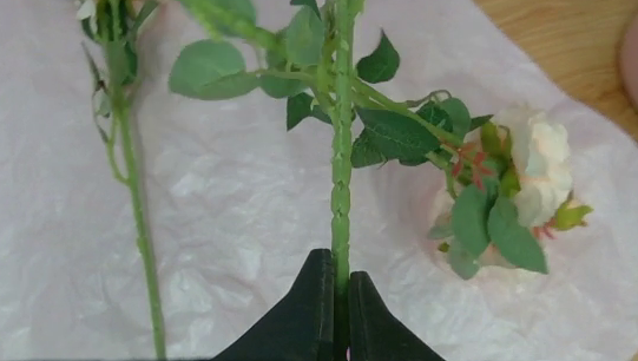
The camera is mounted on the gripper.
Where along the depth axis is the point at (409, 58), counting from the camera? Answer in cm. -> 38.8 cm
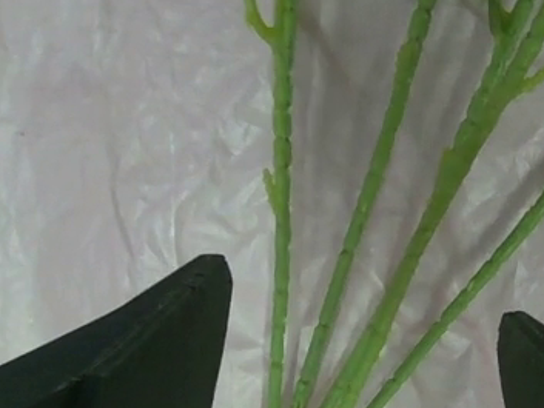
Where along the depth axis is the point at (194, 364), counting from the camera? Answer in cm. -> 12.6 cm
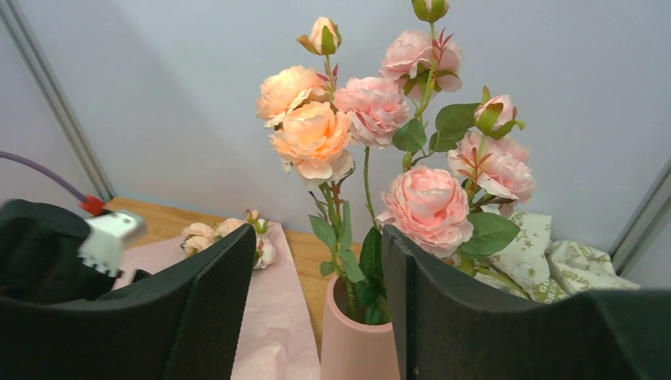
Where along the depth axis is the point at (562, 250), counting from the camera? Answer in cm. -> 57.9 cm
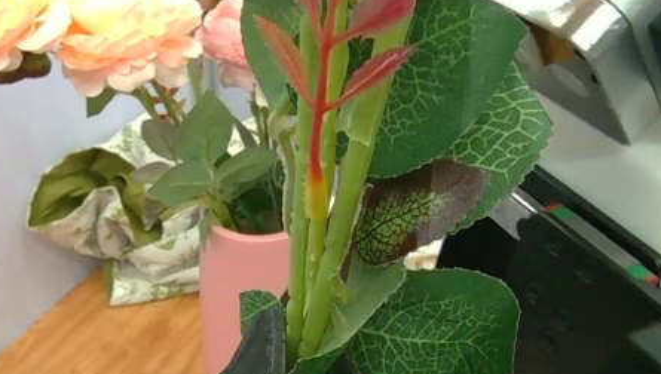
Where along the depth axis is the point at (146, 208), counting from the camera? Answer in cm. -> 74.2 cm
